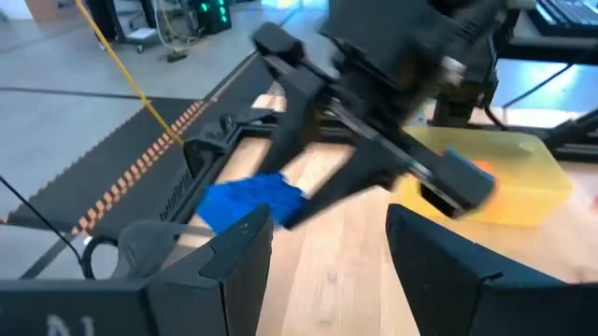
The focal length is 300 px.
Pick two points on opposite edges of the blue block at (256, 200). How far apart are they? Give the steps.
True size ≈ 6.3 cm
Endpoints: (195, 211), (303, 193)
Size in pixels = √((303 − 195)² + (211 − 193)²) = 109 px
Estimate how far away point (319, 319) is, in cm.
29.7
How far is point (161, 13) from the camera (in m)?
4.053
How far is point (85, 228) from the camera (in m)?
1.498
